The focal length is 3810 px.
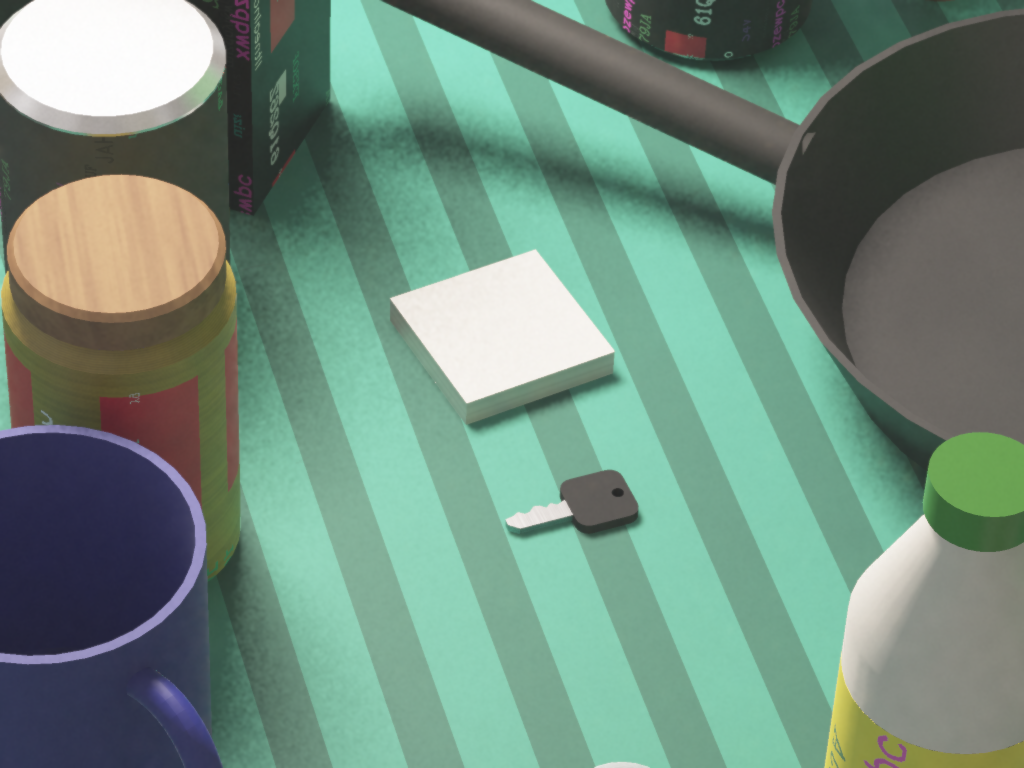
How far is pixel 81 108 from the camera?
1.17 metres

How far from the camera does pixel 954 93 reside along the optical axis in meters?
1.32

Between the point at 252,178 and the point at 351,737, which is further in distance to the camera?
the point at 252,178

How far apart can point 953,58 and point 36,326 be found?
0.38 meters

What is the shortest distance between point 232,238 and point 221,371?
18.0 centimetres

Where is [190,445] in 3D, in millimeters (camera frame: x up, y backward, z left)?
(-18, -1127, 95)

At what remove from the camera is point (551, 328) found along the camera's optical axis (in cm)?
125.5

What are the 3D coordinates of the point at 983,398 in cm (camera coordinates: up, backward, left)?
(-0.5, -124.7, -15.4)

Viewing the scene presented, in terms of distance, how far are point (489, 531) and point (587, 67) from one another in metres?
0.18

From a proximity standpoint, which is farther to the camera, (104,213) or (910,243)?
(910,243)

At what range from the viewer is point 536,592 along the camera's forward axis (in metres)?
1.18

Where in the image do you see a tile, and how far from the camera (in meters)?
[501,336], 1.251 meters

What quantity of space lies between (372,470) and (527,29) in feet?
0.56

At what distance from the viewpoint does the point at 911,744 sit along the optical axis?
3.286 ft

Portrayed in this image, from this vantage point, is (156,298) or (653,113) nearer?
(156,298)

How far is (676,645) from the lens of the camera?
1.17 m

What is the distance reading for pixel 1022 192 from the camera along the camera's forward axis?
1321 millimetres

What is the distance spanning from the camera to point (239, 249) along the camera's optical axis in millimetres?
1292
